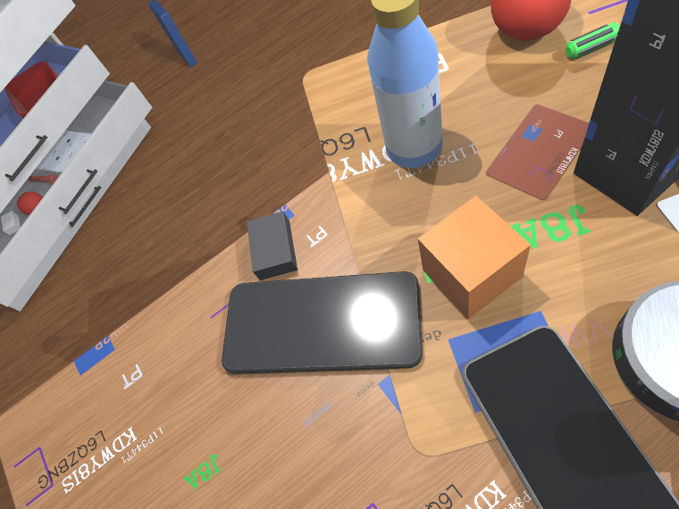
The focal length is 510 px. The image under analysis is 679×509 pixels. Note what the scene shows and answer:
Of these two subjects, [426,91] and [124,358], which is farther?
[124,358]

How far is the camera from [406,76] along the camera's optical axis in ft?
1.177

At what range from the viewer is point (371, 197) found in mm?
448

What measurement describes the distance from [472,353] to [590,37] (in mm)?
304

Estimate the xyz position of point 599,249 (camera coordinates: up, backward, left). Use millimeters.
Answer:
(4, -385, -194)

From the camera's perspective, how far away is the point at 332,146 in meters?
0.483

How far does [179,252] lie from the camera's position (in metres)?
1.635

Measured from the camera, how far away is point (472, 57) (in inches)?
19.53

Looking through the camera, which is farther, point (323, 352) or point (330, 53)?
point (330, 53)

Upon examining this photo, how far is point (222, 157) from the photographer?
70.00 inches

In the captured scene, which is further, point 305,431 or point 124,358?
point 124,358

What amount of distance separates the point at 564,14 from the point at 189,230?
1.397m

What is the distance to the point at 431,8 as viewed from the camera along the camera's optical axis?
1892 mm

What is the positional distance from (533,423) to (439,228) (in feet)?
0.467

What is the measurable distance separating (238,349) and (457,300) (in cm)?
17.2

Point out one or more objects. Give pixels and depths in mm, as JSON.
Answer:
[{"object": "phone", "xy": [324, 324], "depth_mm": 395}, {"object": "block", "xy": [272, 246], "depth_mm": 427}, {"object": "card", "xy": [539, 151], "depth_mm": 432}, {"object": "cube", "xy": [473, 255], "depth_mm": 346}]

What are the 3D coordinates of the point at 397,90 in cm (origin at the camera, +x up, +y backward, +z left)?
(11.9, -37.1, -4.2)

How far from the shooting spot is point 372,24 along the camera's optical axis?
1.920 metres
